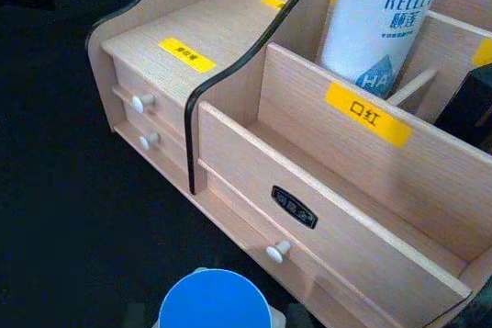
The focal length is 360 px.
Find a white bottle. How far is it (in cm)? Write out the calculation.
Location: (378, 16)
Opposite edges: (337, 3), (413, 40)
Span in the image = sqrt((413 - 337)^2 + (40 - 3)^2) = 85 px
Actual span: about 4.3 cm
Depth = focal length * actual span / span in the image = 360 * 4.3 / 85 = 18.2 cm
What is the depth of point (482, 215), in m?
0.17
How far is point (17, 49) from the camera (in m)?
0.41
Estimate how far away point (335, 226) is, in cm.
17.4
